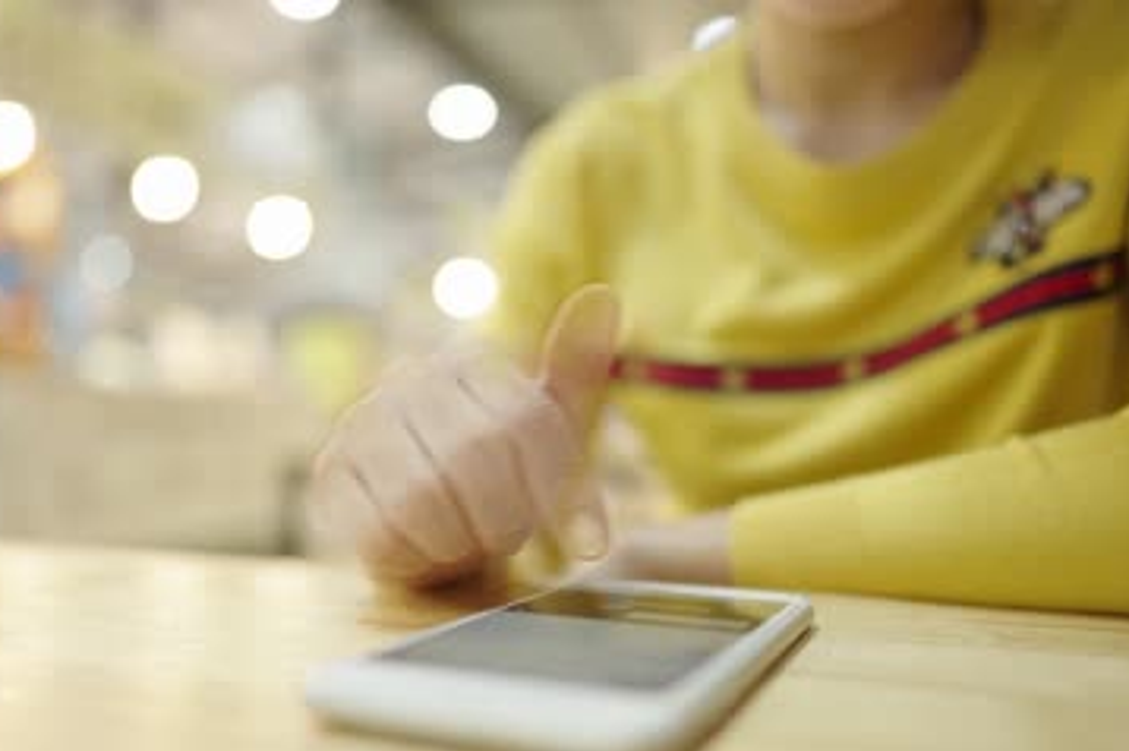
- closer: the spot at pixel (436, 459) or the spot at pixel (332, 705): the spot at pixel (332, 705)
- the spot at pixel (332, 705) → the white smartphone at (572, 670) length: 5 cm
- depth at the white smartphone at (572, 670): 26 cm
- real distance the spot at pixel (458, 402) to the spot at pixel (436, 459): 2 cm
